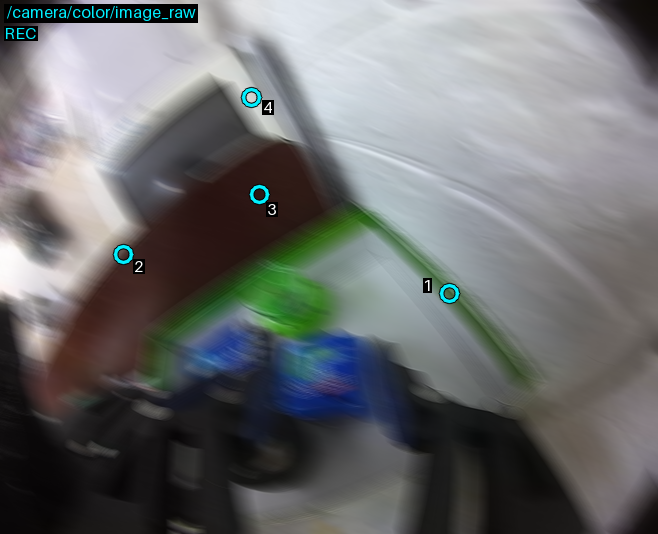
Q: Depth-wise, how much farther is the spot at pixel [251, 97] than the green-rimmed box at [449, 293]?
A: 40 millimeters behind.
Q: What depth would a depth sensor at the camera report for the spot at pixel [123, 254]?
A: Looks like 183 millimeters.
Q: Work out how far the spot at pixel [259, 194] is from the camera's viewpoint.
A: Close to 202 millimeters.
